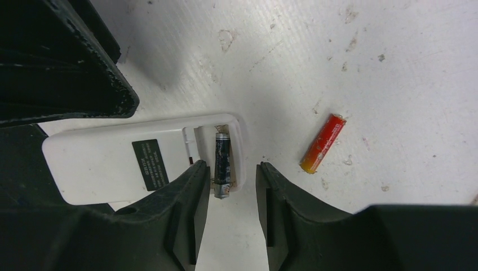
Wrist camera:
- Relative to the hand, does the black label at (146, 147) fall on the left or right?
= left
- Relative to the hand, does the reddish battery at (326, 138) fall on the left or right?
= right
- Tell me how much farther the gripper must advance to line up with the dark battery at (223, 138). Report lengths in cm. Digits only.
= 1.5
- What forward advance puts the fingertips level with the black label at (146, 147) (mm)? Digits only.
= 12
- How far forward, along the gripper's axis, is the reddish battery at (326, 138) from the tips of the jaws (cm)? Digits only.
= 1.8
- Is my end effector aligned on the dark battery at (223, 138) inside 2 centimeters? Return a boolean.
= true
